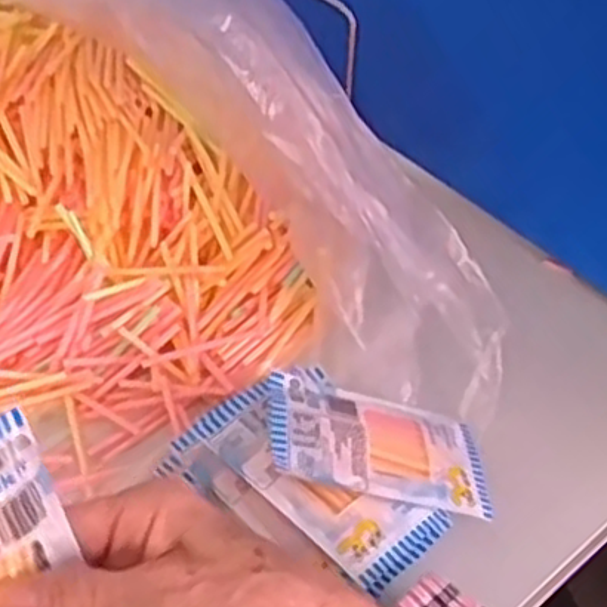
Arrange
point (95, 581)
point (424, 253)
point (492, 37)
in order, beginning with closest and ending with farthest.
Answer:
point (95, 581)
point (424, 253)
point (492, 37)

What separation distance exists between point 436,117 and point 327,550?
0.883 feet

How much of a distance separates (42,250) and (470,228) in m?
0.229

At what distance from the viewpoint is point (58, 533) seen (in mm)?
320

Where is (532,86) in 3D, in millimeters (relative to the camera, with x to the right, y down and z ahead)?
(120, -112, 493)

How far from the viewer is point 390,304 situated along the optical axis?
45.2 centimetres

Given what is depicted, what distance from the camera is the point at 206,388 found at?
0.445 metres

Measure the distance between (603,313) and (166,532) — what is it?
0.287 meters

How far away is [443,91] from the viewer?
1.718 ft

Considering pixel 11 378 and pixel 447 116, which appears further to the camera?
pixel 447 116

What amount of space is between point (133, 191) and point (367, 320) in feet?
0.445

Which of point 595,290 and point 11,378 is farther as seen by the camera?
point 595,290

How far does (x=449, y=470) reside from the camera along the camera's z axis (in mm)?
404

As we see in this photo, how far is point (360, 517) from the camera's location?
0.378 meters

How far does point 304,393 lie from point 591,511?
20.6cm

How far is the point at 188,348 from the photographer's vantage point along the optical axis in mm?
457

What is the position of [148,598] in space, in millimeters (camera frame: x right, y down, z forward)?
(-52, 98, 298)

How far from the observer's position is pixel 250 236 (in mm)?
474

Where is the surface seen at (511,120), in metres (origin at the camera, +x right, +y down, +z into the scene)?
(0.113, -0.097, 0.507)

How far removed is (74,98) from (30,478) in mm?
255

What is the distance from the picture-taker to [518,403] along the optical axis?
20.57 inches

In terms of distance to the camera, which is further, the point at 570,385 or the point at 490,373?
the point at 570,385

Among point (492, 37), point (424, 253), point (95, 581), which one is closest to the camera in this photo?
point (95, 581)
